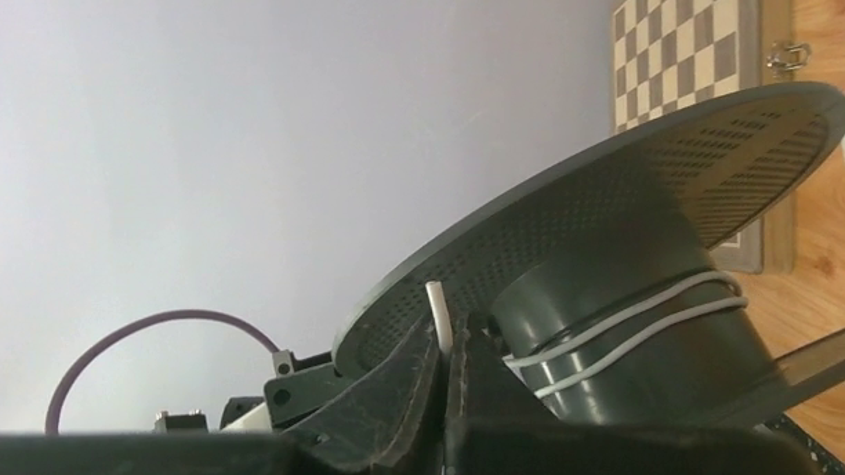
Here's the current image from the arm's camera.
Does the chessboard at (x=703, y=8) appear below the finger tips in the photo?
No.
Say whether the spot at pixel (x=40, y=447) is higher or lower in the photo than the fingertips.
Lower.
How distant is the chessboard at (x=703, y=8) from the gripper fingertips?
423 mm.
